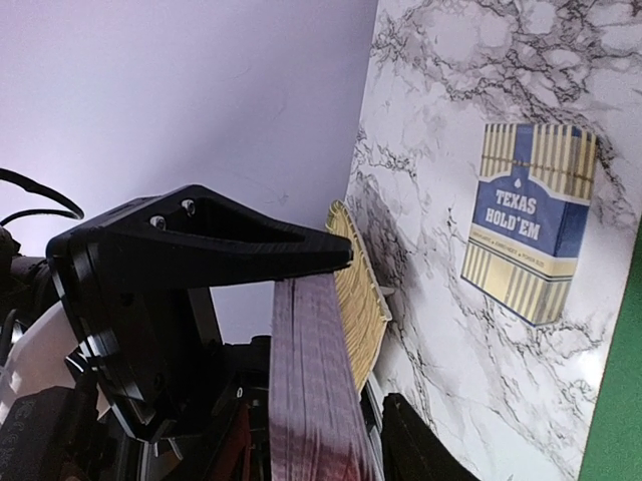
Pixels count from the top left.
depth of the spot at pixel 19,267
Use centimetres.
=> 13.6 centimetres
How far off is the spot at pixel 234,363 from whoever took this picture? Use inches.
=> 6.3 inches
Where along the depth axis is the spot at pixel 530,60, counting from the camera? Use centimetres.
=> 14.9 centimetres
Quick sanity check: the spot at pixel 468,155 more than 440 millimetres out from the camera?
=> no
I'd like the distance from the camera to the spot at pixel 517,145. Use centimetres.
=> 14.4 centimetres
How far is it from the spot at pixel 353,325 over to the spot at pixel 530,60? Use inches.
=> 11.6 inches
